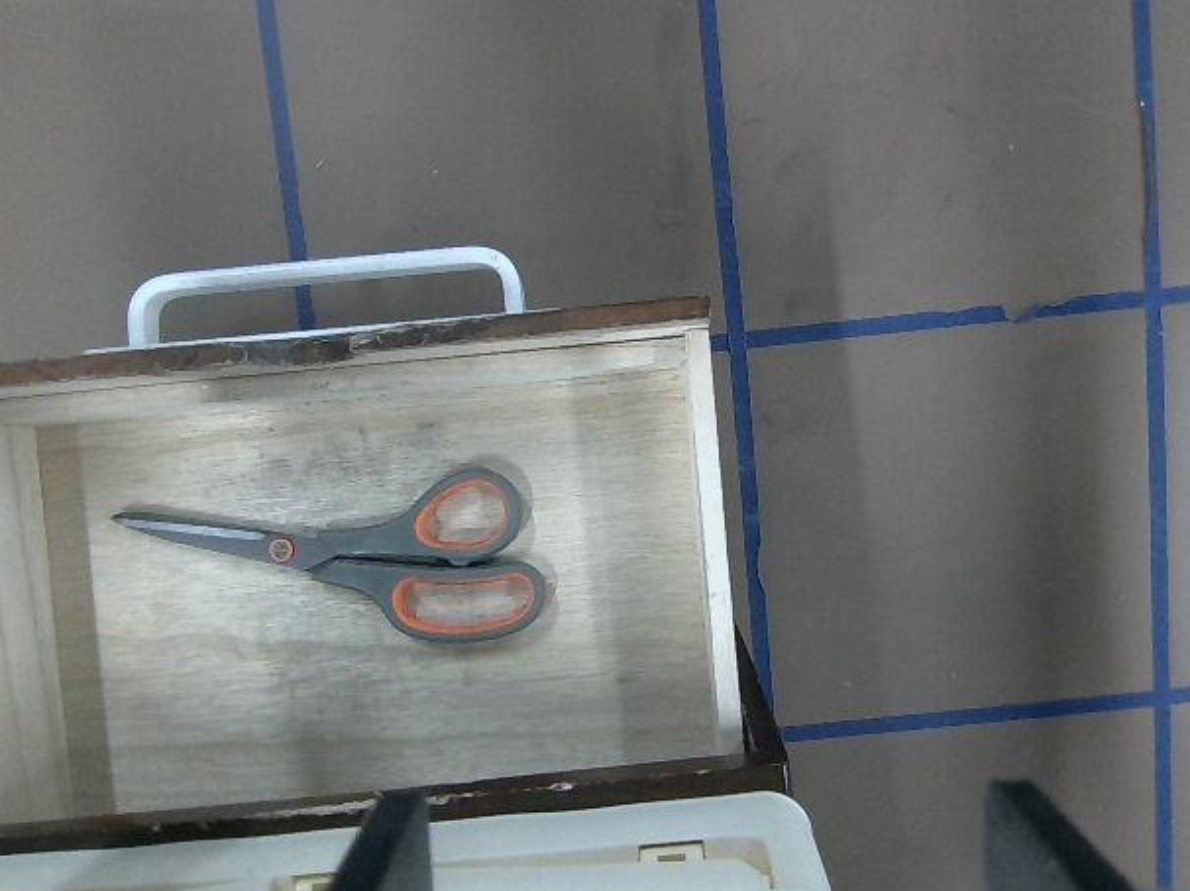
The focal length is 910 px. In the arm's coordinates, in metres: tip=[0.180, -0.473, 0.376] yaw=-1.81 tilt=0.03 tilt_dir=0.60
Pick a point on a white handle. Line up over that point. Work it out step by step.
White handle: at (160, 289)
Going straight down, the gripper lands at: (674, 557)
Gap right in the picture ≈ -0.220 m
Gap up in the picture ≈ 0.124 m
Picture right, in the arm's axes = (cos(yaw), sin(yaw)) = (cos(-1.81), sin(-1.81)) = (-0.237, -0.972)
Picture up, in the arm's axes = (-sin(yaw), cos(yaw)) = (0.972, -0.237)
Move = gap right · picture right + gap up · picture up = -0.220 · (-0.237, -0.972) + 0.124 · (0.972, -0.237) = (0.173, 0.184) m
Target = tip + move = (0.180, -0.473) + (0.173, 0.184) = (0.353, -0.289) m
Distance to move = √(0.173² + 0.184²) = 0.253 m
Lined up already (within 0.02 m)? 0.253 ≥ 0.02, so no
